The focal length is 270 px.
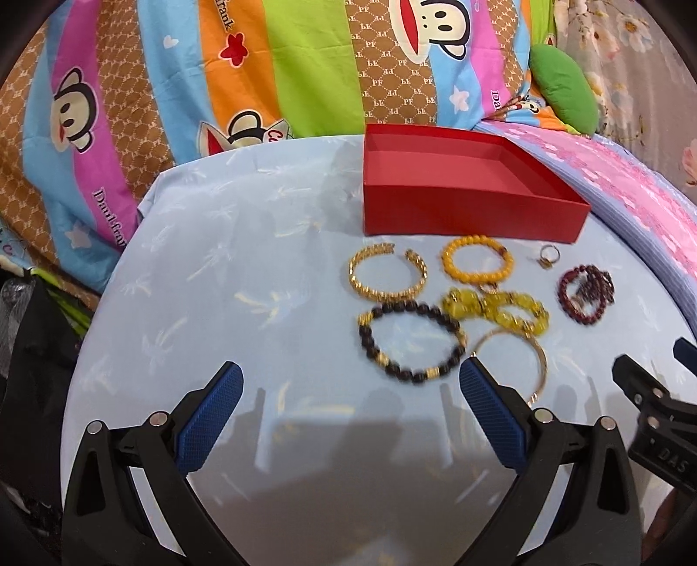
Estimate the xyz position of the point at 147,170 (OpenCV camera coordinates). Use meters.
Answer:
(-0.394, -0.221, 0.382)

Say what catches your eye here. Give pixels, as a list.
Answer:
- black bead bracelet (412, 342)

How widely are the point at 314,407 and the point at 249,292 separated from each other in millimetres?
104

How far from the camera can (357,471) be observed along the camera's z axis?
0.357ft

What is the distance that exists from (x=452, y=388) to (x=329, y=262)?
0.439 feet

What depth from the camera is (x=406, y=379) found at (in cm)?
14.1

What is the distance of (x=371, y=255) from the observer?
0.22m

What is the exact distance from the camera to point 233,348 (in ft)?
0.54

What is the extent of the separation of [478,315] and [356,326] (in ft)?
0.28

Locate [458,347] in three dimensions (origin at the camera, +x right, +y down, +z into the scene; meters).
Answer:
(0.066, 0.039, 0.149)

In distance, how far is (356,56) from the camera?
333mm

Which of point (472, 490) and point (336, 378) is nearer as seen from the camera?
point (472, 490)

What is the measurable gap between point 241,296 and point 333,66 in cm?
40.2

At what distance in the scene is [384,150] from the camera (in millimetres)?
393

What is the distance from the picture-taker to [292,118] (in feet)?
1.28

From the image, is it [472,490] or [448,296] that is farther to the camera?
[448,296]

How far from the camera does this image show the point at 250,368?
15.3 centimetres

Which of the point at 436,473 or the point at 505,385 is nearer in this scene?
the point at 436,473
